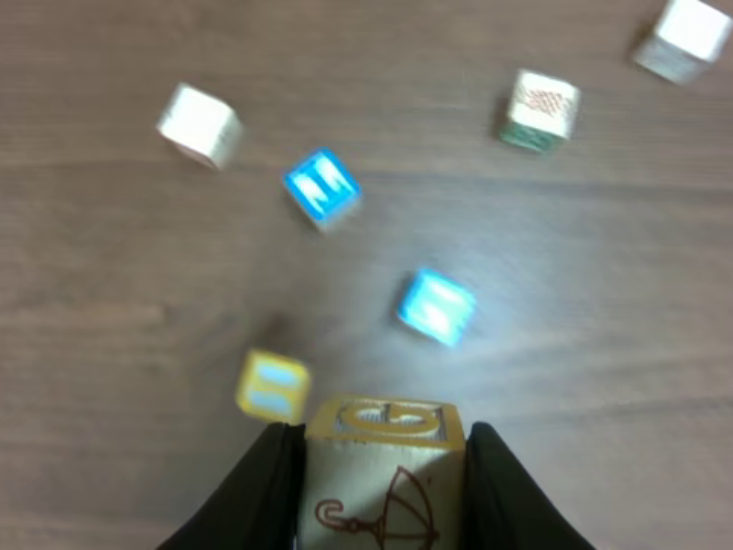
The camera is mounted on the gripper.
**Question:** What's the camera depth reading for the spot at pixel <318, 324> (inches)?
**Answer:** Roughly 11.5 inches.

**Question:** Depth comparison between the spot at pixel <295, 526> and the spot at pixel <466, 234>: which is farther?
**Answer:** That would be the spot at pixel <466, 234>.

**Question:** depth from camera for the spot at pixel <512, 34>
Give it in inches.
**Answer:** It's 12.4 inches away.

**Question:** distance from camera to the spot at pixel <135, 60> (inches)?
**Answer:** 12.2 inches or so.

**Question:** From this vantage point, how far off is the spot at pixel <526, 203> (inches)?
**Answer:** The depth is 11.9 inches.

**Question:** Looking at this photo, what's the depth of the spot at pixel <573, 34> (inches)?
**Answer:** 12.4 inches.

